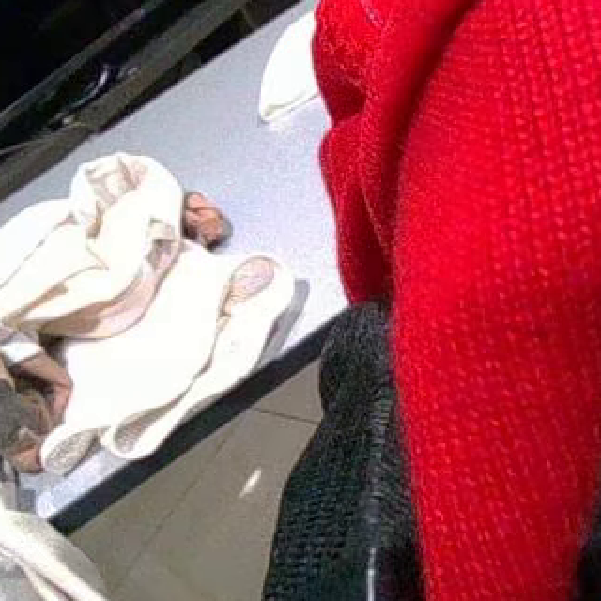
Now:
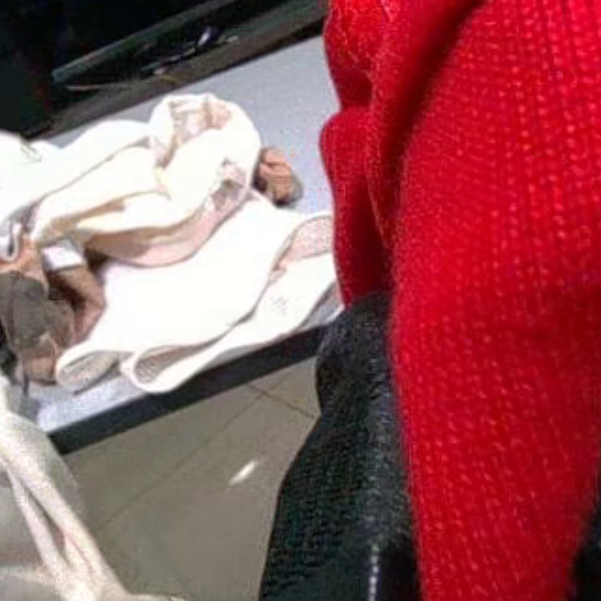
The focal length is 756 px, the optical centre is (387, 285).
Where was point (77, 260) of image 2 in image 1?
[35, 349]
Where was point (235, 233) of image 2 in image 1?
[177, 287]
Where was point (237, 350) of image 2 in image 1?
[203, 402]
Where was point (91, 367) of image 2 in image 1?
[73, 447]
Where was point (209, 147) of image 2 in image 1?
[133, 209]
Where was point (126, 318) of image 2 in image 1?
[94, 393]
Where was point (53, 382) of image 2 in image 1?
[41, 469]
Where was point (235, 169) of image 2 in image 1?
[163, 226]
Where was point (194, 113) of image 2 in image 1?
[112, 174]
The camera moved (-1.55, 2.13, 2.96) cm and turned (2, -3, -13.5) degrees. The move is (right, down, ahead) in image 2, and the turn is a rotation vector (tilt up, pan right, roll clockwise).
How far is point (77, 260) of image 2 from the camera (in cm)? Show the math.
Match in image 1: (35, 349)
Lens distortion: small
Without the rotation = (35, 349) rotated by (-2, 3, 13.5) degrees = (73, 296)
Shift in y = 296 - 260 = 36 px
Pixels from centre = 296 - 285 = 11 px
Depth = (focal length × move down - pixels from centre × move ahead) / shift = (756 × 2.13 - 11 × 2.96) / 36 = (1610.28 - 32.56) / 36 = 1577.72 / 36 = 43.8 cm
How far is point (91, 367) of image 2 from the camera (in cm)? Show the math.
Match in image 1: (73, 447)
Lens distortion: small
Without the rotation = (73, 447) rotated by (-2, 3, 13.5) degrees = (85, 399)
Shift in y = 399 - 367 = 32 px
Pixels from centre = 399 - 285 = 114 px
Depth = (focal length × move down - pixels from centre × move ahead) / shift = (756 × 2.13 - 114 × 2.96) / 32 = (1610.28 - 337.44) / 32 = 1272.84 / 32 = 39.8 cm
